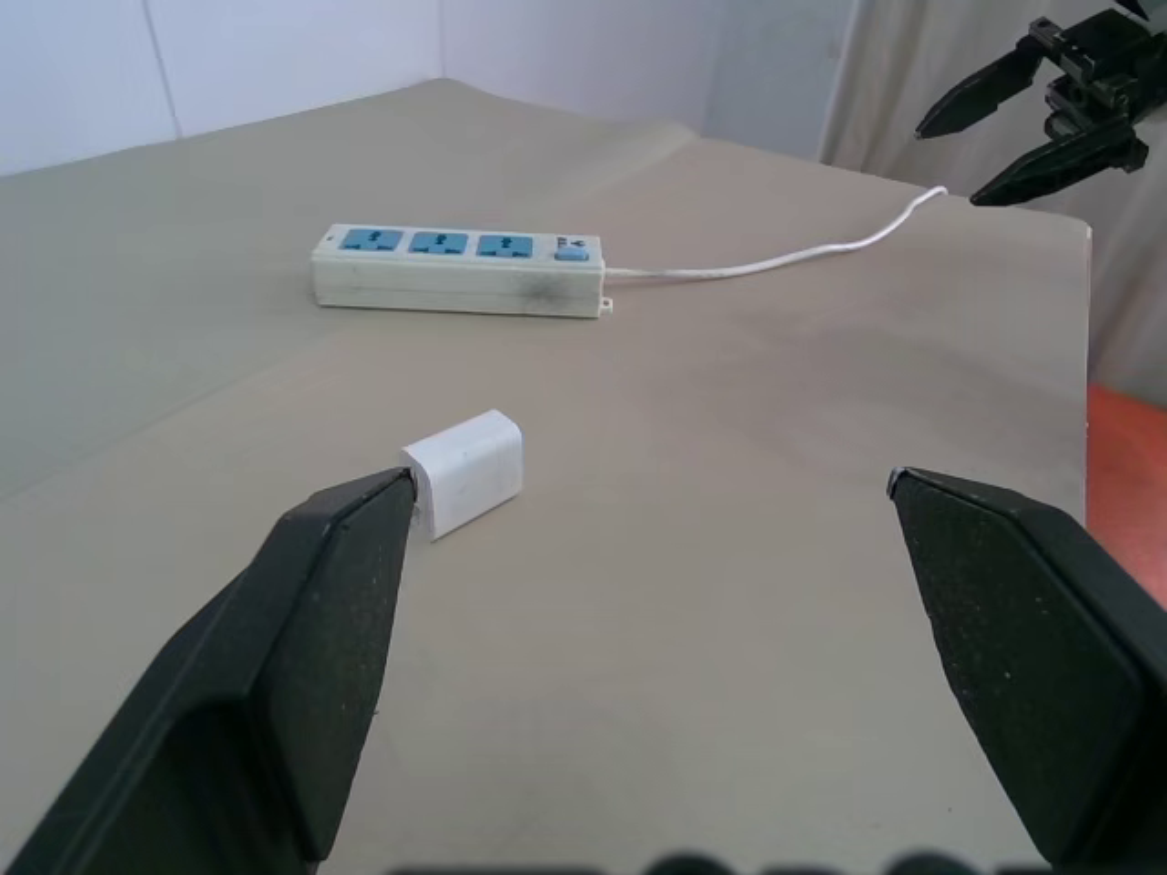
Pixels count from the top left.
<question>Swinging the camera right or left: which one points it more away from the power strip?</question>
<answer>Right</answer>
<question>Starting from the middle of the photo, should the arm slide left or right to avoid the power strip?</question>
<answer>Right</answer>
